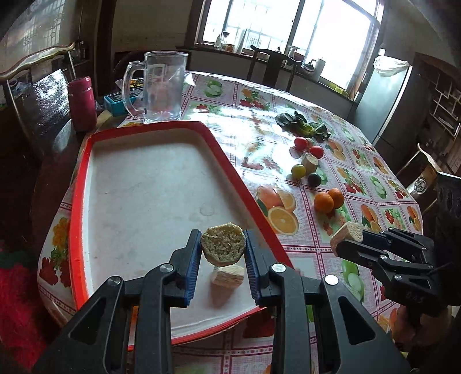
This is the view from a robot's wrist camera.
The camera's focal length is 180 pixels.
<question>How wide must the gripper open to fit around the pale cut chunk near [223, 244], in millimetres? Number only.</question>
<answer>27</answer>
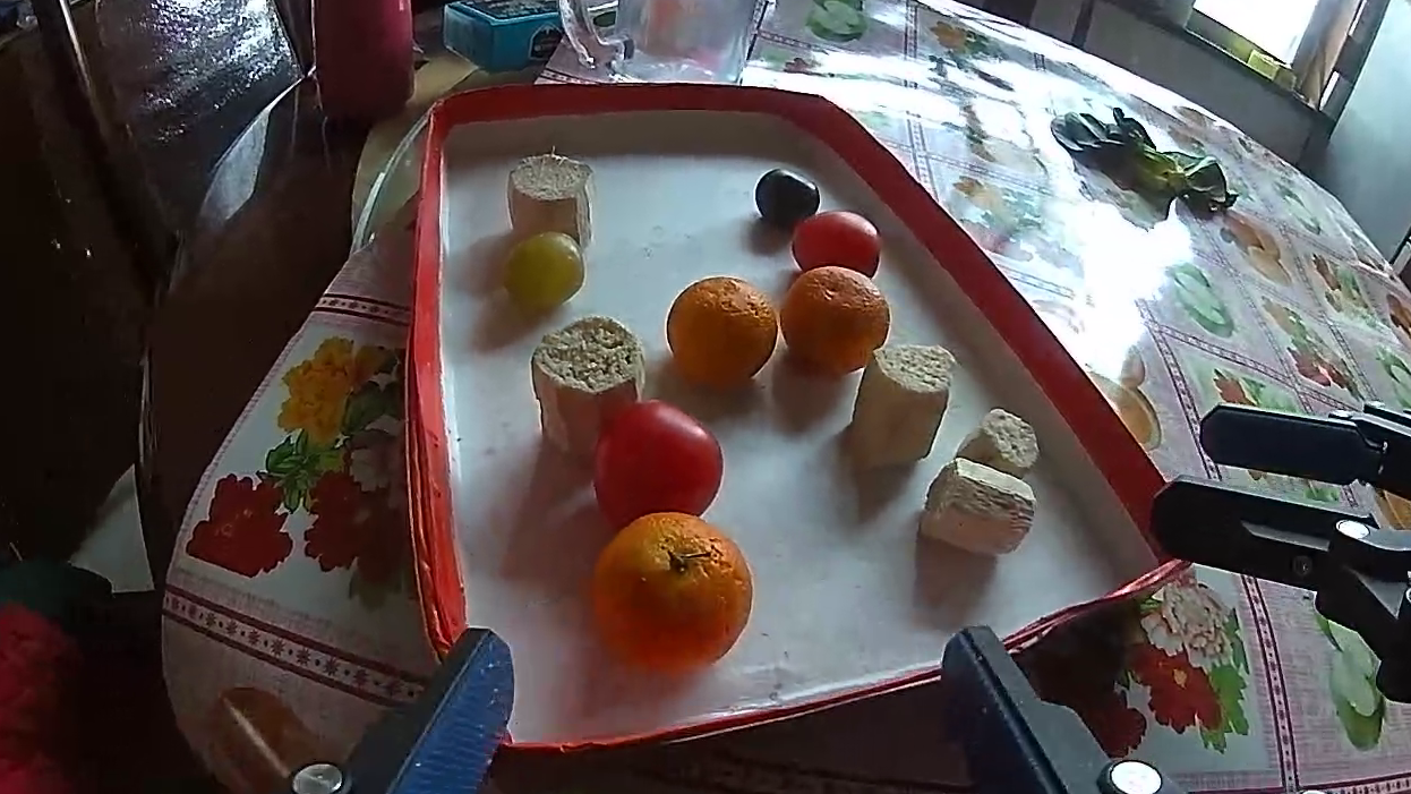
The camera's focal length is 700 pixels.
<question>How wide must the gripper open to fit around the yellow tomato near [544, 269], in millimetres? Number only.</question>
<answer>29</answer>
